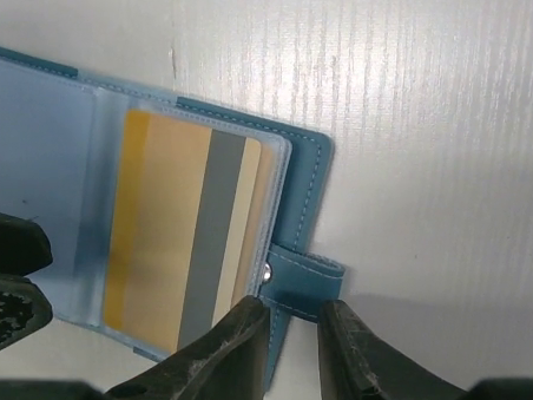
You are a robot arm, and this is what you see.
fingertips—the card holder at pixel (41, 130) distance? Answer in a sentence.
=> The gap from the gripper tips to the card holder is around 4.9in.
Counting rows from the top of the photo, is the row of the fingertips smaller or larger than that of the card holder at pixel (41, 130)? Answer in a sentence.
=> The row number is larger for the fingertips.
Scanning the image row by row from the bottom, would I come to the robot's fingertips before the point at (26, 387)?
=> No.
